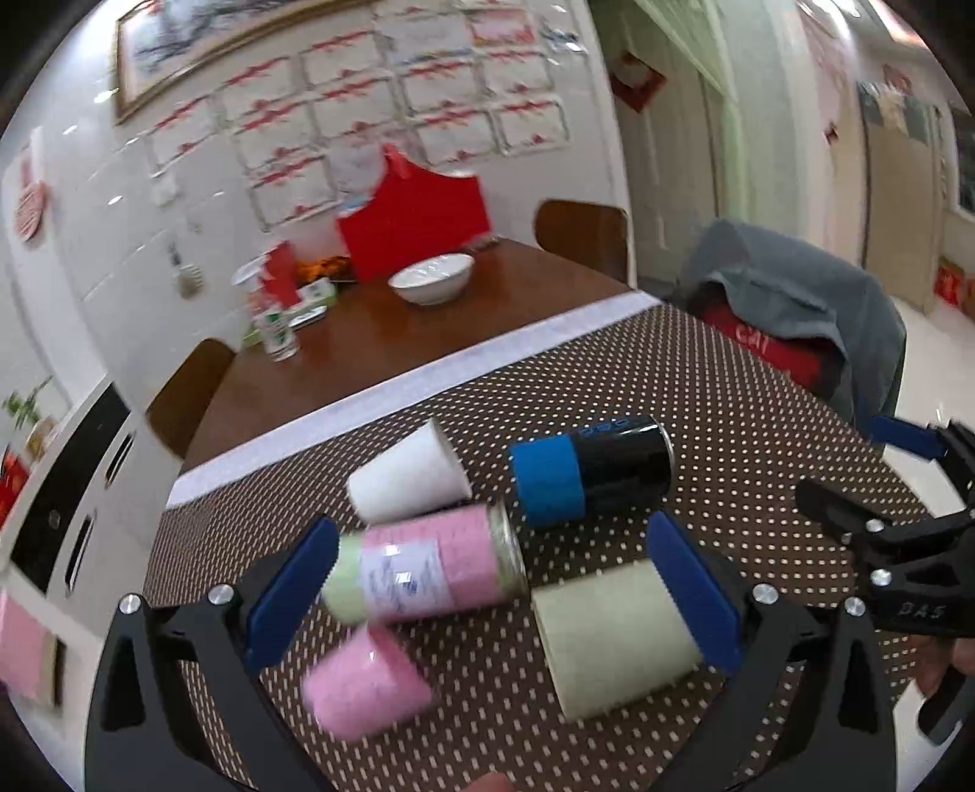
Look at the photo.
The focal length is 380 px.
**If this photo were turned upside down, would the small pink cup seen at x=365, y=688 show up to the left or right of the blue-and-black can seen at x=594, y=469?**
right

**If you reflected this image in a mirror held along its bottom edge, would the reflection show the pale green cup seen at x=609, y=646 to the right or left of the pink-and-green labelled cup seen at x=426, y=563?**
right

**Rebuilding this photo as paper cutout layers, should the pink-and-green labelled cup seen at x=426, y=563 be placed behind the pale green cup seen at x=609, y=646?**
yes

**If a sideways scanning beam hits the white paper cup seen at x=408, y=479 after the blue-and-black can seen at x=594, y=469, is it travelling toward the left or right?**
left

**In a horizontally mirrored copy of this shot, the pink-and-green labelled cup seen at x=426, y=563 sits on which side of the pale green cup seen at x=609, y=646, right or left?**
right

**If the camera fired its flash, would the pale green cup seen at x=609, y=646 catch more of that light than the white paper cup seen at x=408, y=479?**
yes

